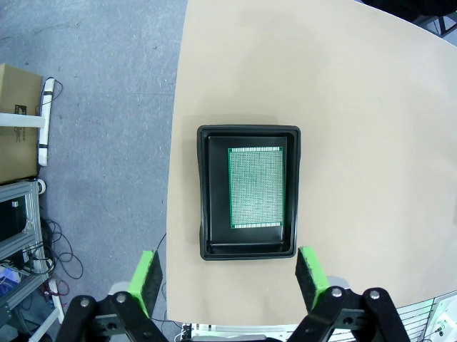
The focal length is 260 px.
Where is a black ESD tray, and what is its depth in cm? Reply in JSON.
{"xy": [223, 242], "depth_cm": 38.2}
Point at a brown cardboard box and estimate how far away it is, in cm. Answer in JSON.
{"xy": [19, 85], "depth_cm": 94.0}
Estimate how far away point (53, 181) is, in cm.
122.0
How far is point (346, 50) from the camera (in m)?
0.351
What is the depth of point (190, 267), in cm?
38.9
